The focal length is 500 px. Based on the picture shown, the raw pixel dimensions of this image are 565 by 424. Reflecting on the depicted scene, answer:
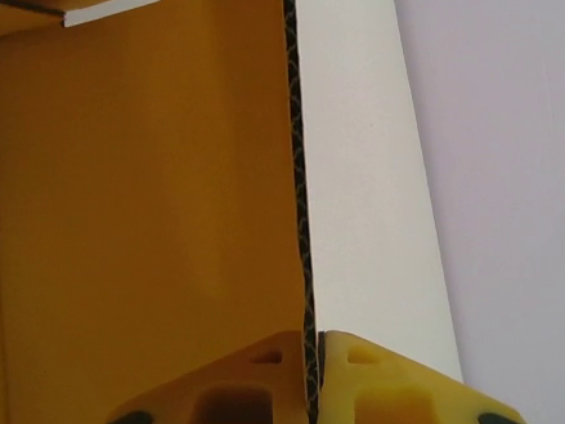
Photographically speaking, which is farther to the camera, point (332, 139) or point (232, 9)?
point (332, 139)

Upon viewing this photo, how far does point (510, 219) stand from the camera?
1.530 feet

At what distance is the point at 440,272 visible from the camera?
0.50 metres

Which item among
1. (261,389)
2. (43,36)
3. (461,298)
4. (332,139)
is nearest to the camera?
(261,389)

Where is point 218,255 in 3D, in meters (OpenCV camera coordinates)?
(-0.016, 0.010, 0.125)

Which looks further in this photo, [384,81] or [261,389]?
[384,81]

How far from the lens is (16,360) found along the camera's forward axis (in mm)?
147

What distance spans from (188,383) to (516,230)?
45.6 cm

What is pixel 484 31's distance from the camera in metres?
0.42

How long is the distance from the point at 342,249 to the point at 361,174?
0.06 m

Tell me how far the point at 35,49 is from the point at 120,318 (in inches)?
3.02

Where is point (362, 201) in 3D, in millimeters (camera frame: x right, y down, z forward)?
(58, -8, 363)

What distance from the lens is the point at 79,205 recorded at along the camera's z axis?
5.44 inches

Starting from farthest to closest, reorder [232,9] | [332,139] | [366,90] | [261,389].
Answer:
[366,90] → [332,139] → [232,9] → [261,389]

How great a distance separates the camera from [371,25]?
0.40 meters

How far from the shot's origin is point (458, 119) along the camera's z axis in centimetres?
46.2

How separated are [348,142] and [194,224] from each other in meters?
0.24

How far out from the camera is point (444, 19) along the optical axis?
438mm

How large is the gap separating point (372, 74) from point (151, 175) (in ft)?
0.99

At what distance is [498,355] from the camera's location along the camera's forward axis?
0.52 m

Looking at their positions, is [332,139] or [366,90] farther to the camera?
[366,90]

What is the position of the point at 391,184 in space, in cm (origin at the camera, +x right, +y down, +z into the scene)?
(9.1, -2.3, 41.3)

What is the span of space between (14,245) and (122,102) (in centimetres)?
5.2
